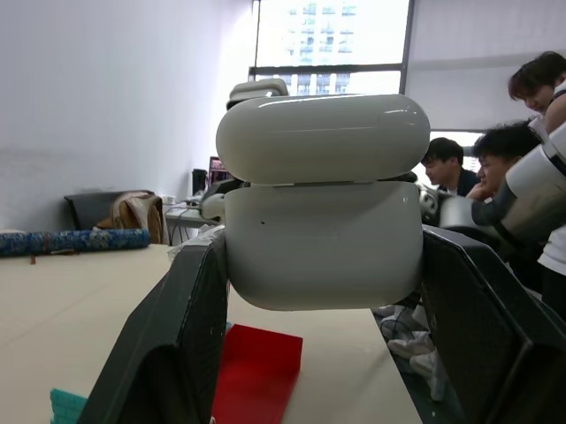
Comparing how far pixel (422, 234) and pixel (443, 222) are from the camera, the nearer is pixel (422, 234).
The depth of pixel (535, 170) is 13.0 inches.
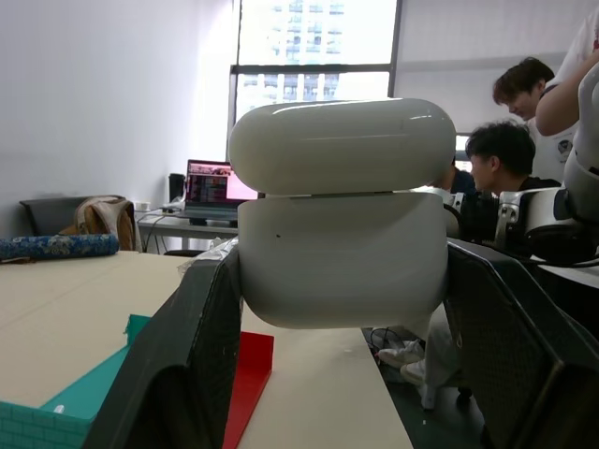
Comparing how far pixel (310, 187) and pixel (498, 135) are from the camera, the nearer is pixel (310, 187).
The depth of pixel (431, 260) is 3.4 inches.
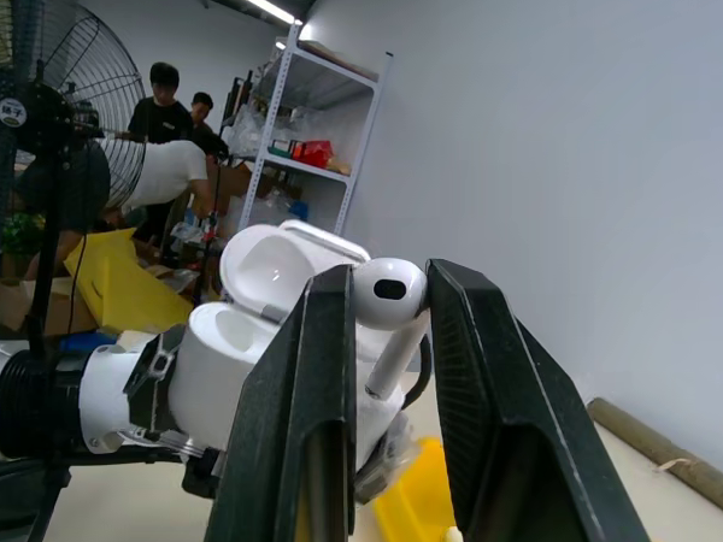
Comparing how far the earbud at (387, 298) and the open case at (236, 348) are from the camera, the nearer is the earbud.
The depth of pixel (481, 390) is 2.5 inches.
